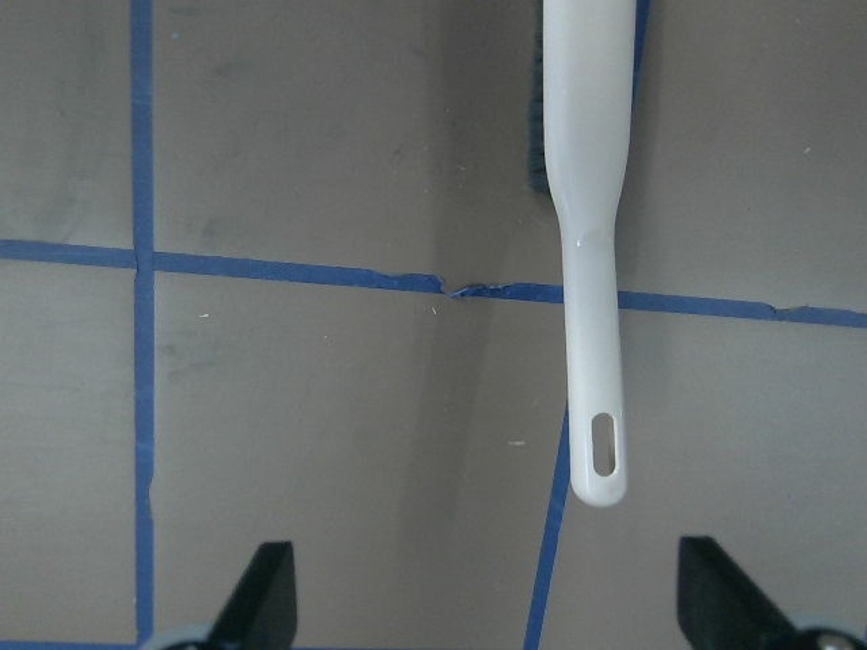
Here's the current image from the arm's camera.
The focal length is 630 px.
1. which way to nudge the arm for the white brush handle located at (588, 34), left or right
right
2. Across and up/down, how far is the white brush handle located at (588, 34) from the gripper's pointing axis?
right: 0.051 m, up: 0.170 m
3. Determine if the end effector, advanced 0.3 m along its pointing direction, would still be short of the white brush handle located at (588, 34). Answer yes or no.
no
